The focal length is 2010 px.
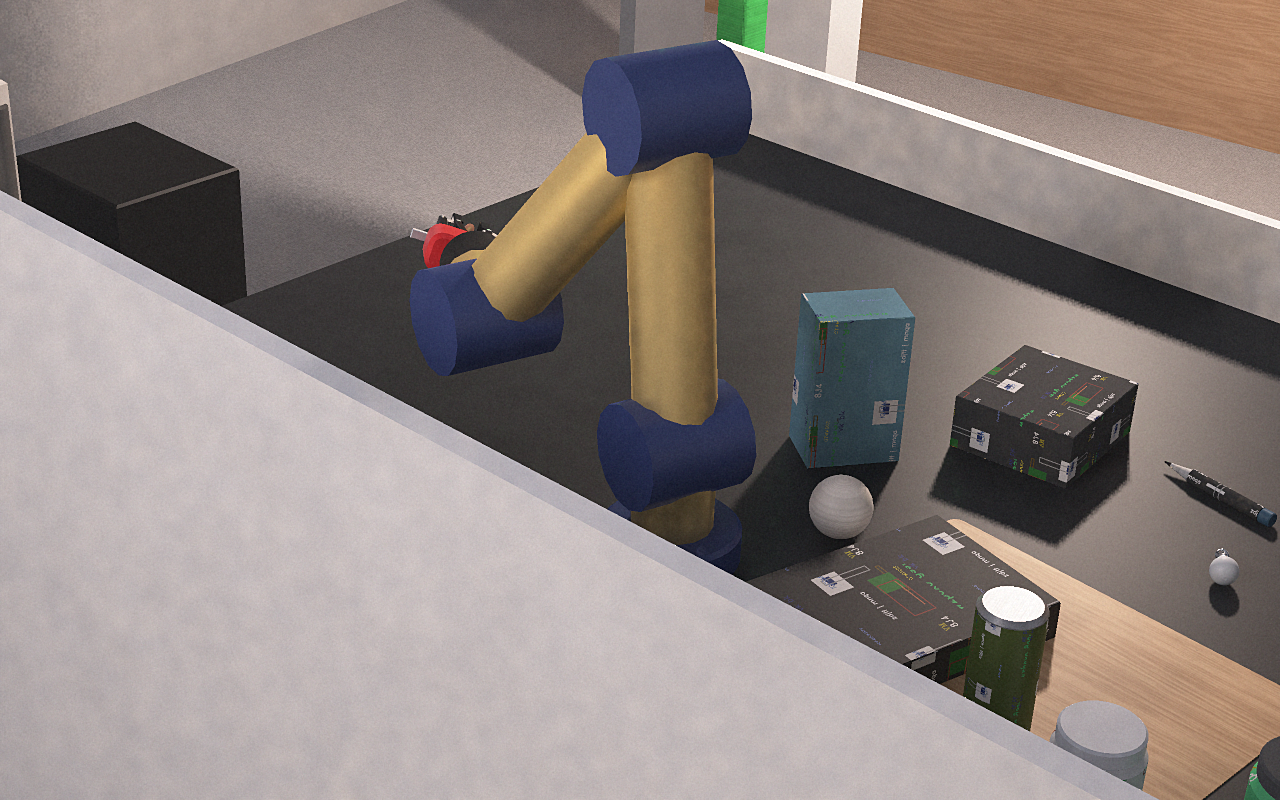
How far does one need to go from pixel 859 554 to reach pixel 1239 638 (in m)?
0.321

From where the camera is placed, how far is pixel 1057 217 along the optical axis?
2347mm

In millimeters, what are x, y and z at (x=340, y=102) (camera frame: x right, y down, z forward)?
(-717, -712, 4815)

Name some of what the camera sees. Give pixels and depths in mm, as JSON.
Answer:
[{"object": "can", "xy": [1007, 653], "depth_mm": 1454}, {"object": "box", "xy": [851, 377], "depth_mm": 1846}]

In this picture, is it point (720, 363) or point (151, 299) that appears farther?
point (720, 363)

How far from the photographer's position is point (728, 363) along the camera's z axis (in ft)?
6.774

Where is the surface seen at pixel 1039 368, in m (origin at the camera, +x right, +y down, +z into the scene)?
(0.390, -0.031, 1.962)

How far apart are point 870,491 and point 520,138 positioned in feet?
9.605

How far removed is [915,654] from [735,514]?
0.242m

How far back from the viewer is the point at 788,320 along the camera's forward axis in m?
2.157

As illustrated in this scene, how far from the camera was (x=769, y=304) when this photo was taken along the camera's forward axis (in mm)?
2189

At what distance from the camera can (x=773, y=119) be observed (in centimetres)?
259.4

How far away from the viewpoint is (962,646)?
5.228 feet

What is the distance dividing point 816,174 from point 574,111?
7.780 ft

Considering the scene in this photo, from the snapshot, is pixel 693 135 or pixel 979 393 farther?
pixel 979 393

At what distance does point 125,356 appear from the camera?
145.3 centimetres

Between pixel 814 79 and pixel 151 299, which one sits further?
pixel 814 79

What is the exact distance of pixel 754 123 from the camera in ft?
8.591
